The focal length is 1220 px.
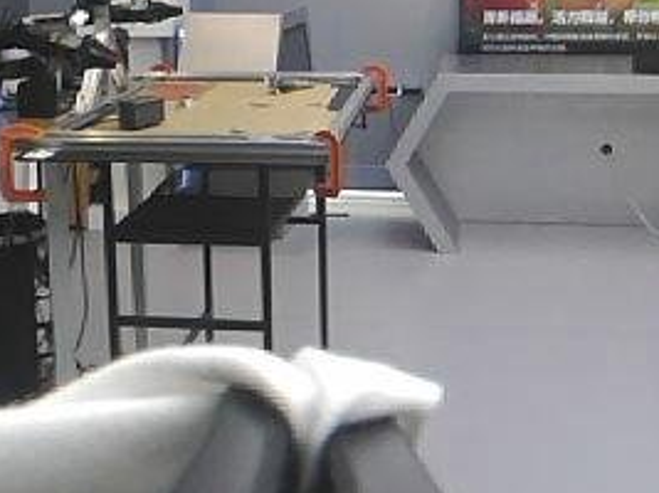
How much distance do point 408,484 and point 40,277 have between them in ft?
9.752

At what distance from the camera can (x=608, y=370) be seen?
12.321 feet

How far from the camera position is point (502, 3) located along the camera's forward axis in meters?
4.951

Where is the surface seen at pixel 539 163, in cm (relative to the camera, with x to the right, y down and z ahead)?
(85.2, -33.8, 497.1)

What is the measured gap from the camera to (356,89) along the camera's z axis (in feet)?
9.997

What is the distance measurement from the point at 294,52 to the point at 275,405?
487.0cm

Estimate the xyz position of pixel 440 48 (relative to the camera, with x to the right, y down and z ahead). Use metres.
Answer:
(0.460, -0.823, 5.008)

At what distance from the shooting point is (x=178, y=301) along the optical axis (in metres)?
3.537

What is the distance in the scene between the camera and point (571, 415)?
3.449 m

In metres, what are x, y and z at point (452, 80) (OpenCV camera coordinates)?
(0.476, -0.642, 4.672)

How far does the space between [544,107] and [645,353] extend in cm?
136.3

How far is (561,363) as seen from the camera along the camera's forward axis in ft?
12.434

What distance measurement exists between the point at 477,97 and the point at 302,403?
4.898 meters

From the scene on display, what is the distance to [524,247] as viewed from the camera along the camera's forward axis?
5007mm

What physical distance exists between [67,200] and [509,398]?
56.14 inches

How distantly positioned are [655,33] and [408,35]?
0.988 metres

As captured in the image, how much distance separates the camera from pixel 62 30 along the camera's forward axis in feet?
8.919

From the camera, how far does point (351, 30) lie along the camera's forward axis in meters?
5.026
